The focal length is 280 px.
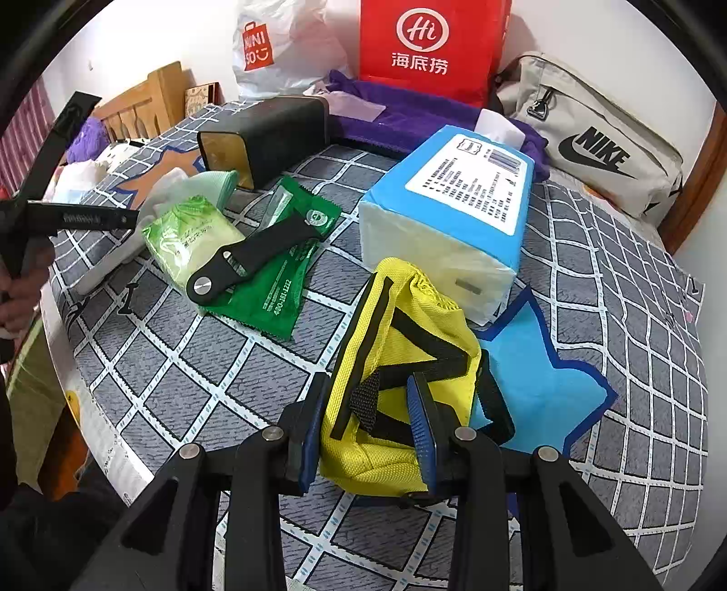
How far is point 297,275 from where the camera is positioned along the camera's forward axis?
0.167 meters

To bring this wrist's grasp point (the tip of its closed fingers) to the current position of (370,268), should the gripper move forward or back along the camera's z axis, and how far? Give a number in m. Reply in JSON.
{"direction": "forward", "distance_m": 0.048}

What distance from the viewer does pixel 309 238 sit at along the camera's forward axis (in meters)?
0.176

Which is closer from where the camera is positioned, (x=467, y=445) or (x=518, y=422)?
(x=467, y=445)

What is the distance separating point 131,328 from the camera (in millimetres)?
145

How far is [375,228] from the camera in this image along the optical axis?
147 mm

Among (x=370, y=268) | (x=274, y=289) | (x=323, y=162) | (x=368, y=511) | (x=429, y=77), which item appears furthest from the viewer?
(x=429, y=77)

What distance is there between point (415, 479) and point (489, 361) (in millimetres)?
85

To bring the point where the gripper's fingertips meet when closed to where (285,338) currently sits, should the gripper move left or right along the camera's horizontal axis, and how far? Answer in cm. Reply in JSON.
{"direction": "left", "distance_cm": 4.7}

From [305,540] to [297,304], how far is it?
0.416ft

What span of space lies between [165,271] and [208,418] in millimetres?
93

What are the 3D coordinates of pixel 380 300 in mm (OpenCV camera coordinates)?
(5, -4, 122)

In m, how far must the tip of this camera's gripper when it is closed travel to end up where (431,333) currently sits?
0.038

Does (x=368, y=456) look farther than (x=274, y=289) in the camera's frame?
No

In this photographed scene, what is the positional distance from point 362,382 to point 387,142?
0.249 meters

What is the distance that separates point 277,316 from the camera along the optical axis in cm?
14.9

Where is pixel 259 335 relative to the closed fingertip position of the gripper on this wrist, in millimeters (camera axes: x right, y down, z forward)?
(-64, -22, 22)

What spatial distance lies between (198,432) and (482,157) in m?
0.252

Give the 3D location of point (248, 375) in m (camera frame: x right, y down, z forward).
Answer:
(-0.066, 0.036, 0.139)

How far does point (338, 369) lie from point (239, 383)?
0.227 ft

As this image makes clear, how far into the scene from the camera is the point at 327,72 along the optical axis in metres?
0.361

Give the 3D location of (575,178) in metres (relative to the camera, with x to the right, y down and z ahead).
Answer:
(0.329, -0.208, 0.321)

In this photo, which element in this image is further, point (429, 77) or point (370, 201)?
point (429, 77)

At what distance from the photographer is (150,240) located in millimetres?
138

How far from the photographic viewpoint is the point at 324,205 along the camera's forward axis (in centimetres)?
20.8

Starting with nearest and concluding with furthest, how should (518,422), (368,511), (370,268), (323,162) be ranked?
(368,511) < (518,422) < (370,268) < (323,162)

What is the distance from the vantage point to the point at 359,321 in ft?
0.379
